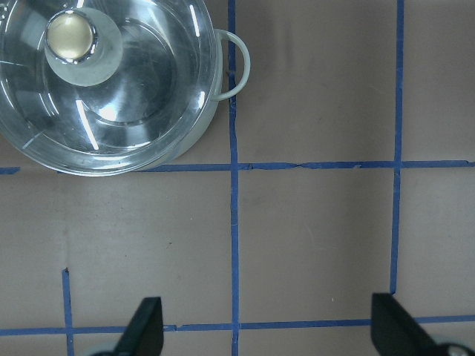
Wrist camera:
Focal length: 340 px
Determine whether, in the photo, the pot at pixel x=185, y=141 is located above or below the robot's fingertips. above
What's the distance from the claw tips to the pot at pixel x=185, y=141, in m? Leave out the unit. 0.255
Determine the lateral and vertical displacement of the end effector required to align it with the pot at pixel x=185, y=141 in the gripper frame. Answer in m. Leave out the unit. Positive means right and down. [-0.072, -0.078]
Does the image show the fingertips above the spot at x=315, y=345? yes
